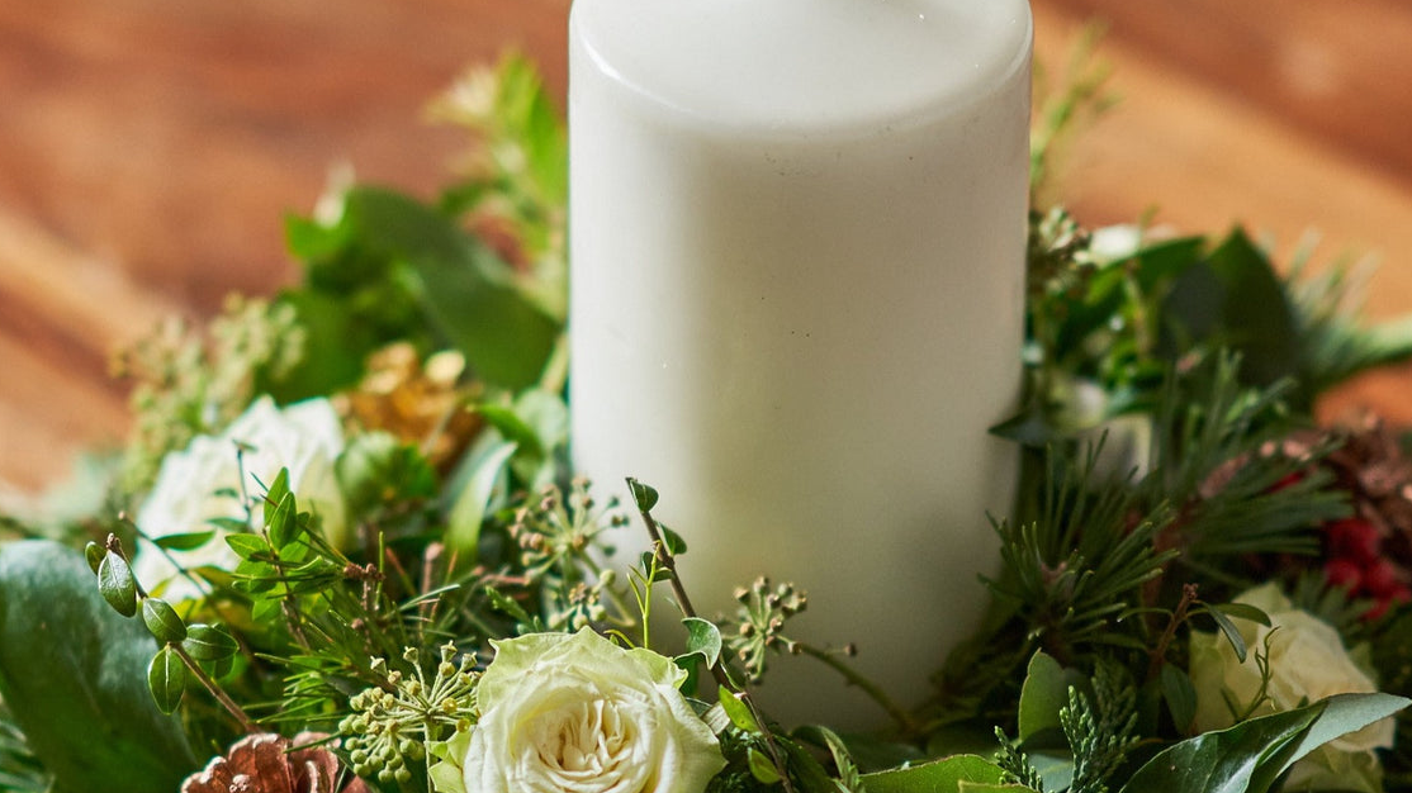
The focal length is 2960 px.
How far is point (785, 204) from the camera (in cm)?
46.4
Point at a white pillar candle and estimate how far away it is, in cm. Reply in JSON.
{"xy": [804, 264], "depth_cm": 47.0}
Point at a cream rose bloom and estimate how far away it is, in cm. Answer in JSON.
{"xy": [578, 751], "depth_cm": 44.7}
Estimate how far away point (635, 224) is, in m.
0.479
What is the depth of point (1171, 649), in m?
0.513
